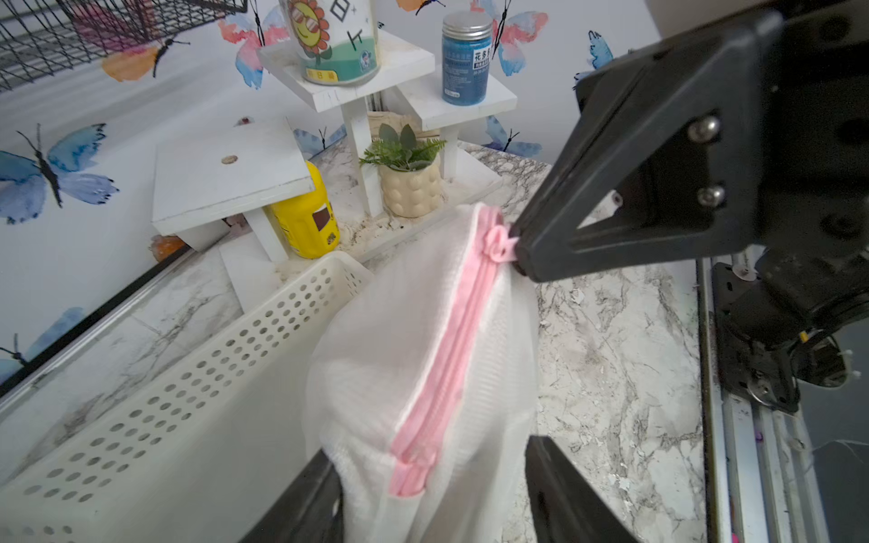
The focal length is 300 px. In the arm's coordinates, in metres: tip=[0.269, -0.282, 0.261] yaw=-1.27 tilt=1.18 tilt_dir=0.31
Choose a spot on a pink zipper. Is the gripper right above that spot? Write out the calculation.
Pink zipper: pixel (451, 347)
Where the gripper would land: (439, 449)
Gap right in the image ≈ 0.004 m
Gap up in the image ≈ 0.019 m
Image right, in the arm's axes = (cos(yaw), sin(yaw)) = (cos(-1.27), sin(-1.27)) = (0.296, -0.955)
Image up, in the arm's axes = (-sin(yaw), cos(yaw)) = (0.955, 0.296)
Move = gap right * image right + gap up * image up = 0.004 * (0.296, -0.955) + 0.019 * (0.955, 0.296) = (0.019, 0.002) m
Target = tip + move = (0.269, -0.282) + (0.019, 0.002) = (0.288, -0.280) m
Distance to move = sqrt(0.019^2 + 0.002^2) = 0.019 m
Lined up (within 0.02 m)? 0.019 < 0.02, so yes
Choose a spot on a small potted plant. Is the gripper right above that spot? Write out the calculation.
Small potted plant: pixel (408, 184)
Where the gripper would land: (439, 449)
Gap right in the image ≈ -0.049 m
Gap up in the image ≈ 0.371 m
Image right, in the arm's axes = (cos(yaw), sin(yaw)) = (cos(-1.27), sin(-1.27)) = (0.296, -0.955)
Image up, in the arm's axes = (-sin(yaw), cos(yaw)) = (0.955, 0.296)
Move = gap right * image right + gap up * image up = -0.049 * (0.296, -0.955) + 0.371 * (0.955, 0.296) = (0.340, 0.157) m
Target = tip + move = (0.269, -0.282) + (0.340, 0.157) = (0.609, -0.125) m
Distance to move = sqrt(0.340^2 + 0.157^2) = 0.374 m
Lined up (within 0.02 m)? 0.374 >= 0.02, so no
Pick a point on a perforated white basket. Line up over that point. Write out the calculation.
Perforated white basket: pixel (188, 399)
Where the gripper would land: (439, 449)
Gap right in the image ≈ -0.255 m
Gap up in the image ≈ 0.086 m
Image right, in the arm's axes = (cos(yaw), sin(yaw)) = (cos(-1.27), sin(-1.27)) = (0.296, -0.955)
Image up, in the arm's axes = (-sin(yaw), cos(yaw)) = (0.955, 0.296)
Move = gap right * image right + gap up * image up = -0.255 * (0.296, -0.955) + 0.086 * (0.955, 0.296) = (0.007, 0.269) m
Target = tip + move = (0.269, -0.282) + (0.007, 0.269) = (0.276, -0.013) m
Distance to move = sqrt(0.007^2 + 0.269^2) = 0.269 m
Lined up already (within 0.02 m)? 0.269 >= 0.02, so no
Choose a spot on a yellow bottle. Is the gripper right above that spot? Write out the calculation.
Yellow bottle: pixel (306, 220)
Where the gripper would land: (439, 449)
Gap right in the image ≈ -0.175 m
Gap up in the image ≈ 0.286 m
Image right, in the arm's axes = (cos(yaw), sin(yaw)) = (cos(-1.27), sin(-1.27)) = (0.296, -0.955)
Image up, in the arm's axes = (-sin(yaw), cos(yaw)) = (0.955, 0.296)
Move = gap right * image right + gap up * image up = -0.175 * (0.296, -0.955) + 0.286 * (0.955, 0.296) = (0.221, 0.252) m
Target = tip + move = (0.269, -0.282) + (0.221, 0.252) = (0.490, -0.030) m
Distance to move = sqrt(0.221^2 + 0.252^2) = 0.335 m
Lined up (within 0.02 m)? 0.335 >= 0.02, so no
